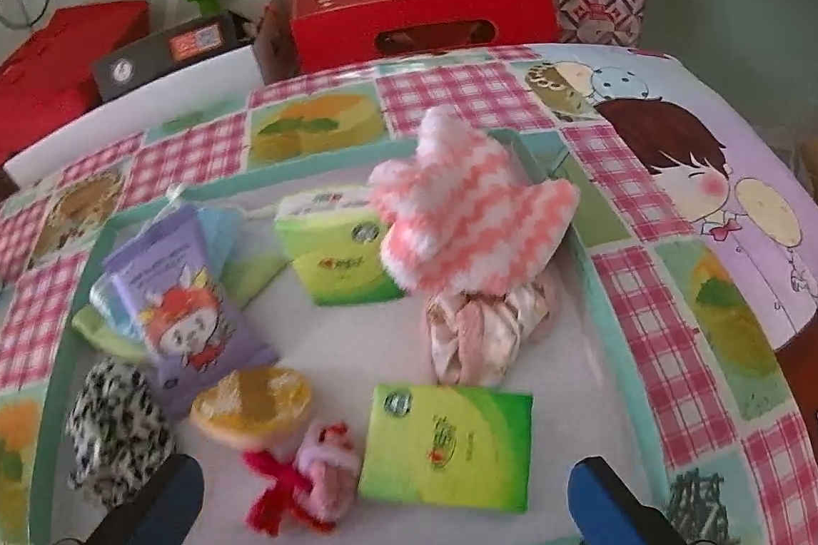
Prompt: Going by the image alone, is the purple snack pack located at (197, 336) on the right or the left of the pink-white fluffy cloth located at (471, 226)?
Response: left

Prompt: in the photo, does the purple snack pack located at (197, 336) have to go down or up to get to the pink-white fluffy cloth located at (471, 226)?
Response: up

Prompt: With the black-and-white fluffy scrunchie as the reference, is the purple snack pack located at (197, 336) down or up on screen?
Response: up

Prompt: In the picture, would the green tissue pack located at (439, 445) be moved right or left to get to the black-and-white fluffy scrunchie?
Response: left

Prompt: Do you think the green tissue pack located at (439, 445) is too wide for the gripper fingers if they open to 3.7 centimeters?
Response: Yes.

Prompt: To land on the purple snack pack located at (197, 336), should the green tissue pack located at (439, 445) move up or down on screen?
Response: up

